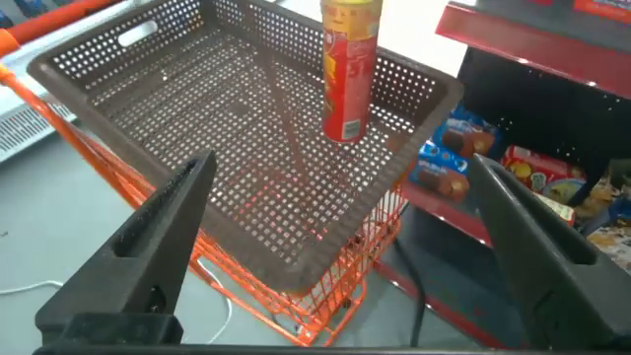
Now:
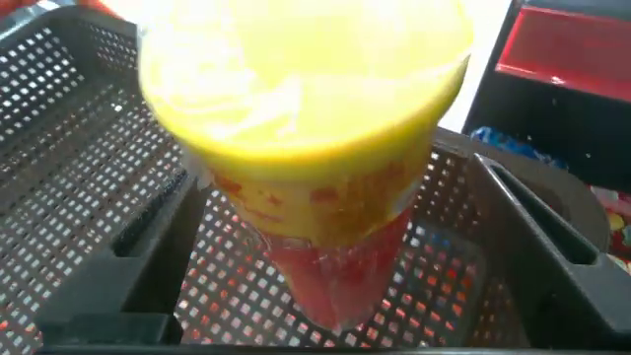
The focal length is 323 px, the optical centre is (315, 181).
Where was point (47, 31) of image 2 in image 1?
out of view
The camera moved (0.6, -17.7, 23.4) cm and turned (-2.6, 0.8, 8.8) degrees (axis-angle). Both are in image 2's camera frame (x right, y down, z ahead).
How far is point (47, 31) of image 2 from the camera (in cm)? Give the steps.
In image 1: out of view, so can't triangulate
Estimated depth ≈ 35.3 cm
